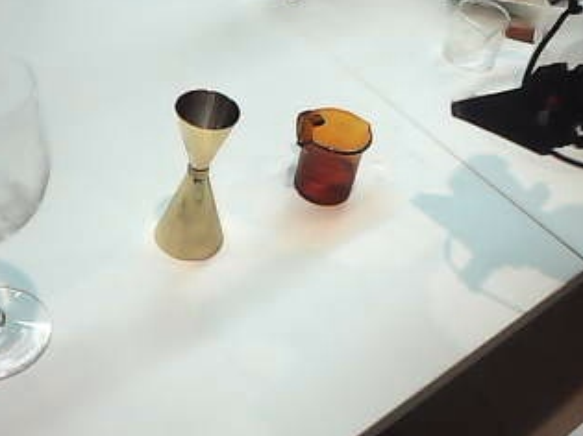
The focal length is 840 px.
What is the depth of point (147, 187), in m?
0.673
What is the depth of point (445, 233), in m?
0.711
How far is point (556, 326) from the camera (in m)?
1.654
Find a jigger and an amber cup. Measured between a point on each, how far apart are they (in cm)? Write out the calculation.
Jigger: at (189, 231), depth ~ 61.7 cm
Amber cup: at (332, 135), depth ~ 67.6 cm
Gap across the image ~ 12.8 cm
Depth gap = 67.6 - 61.7 = 5.9 cm
Total distance = sqrt(gap across the image**2 + depth gap**2) = sqrt(12.8**2 + 5.9**2) = 14.1 cm
